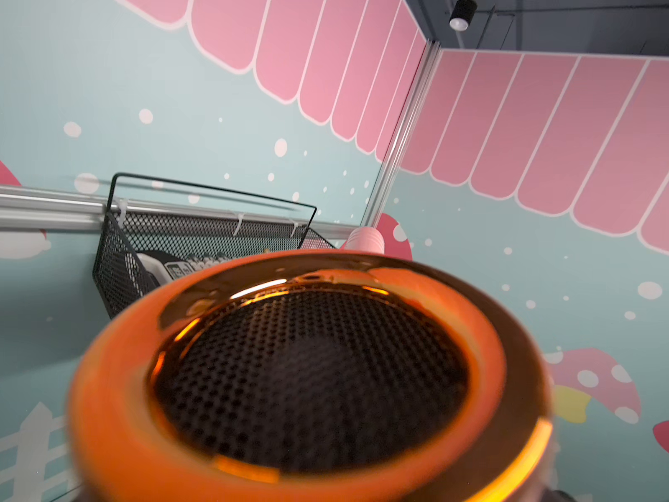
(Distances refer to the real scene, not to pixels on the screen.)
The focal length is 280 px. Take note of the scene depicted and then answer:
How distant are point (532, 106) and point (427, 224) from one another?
1.083ft

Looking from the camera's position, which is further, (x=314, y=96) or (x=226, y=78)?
(x=314, y=96)

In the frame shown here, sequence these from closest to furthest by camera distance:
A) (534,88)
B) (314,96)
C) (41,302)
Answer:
1. (41,302)
2. (314,96)
3. (534,88)

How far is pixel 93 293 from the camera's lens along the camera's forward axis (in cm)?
34.7

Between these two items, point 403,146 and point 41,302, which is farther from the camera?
point 403,146

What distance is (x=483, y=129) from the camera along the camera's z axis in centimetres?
70.8

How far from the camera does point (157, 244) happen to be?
1.132 feet

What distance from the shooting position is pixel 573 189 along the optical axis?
2.045 feet

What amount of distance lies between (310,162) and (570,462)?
811 millimetres

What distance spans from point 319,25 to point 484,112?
0.457 metres

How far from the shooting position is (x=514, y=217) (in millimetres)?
678

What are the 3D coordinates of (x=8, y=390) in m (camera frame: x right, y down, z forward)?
(-0.389, 0.156, 0.311)

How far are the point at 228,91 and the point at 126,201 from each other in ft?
0.686

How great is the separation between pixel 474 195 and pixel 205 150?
0.626 m

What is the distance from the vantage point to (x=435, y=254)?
2.532ft

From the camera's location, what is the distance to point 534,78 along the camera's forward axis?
65.4cm

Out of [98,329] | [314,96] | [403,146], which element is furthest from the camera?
[403,146]

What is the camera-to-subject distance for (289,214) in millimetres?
598

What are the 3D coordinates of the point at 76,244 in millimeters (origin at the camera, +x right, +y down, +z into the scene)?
(-308, -7, 314)

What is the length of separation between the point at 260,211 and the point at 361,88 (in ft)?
1.152

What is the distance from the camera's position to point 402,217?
81.8 centimetres

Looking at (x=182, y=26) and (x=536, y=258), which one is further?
(x=536, y=258)

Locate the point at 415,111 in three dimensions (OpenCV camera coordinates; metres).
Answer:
(0.221, -0.359, 0.780)
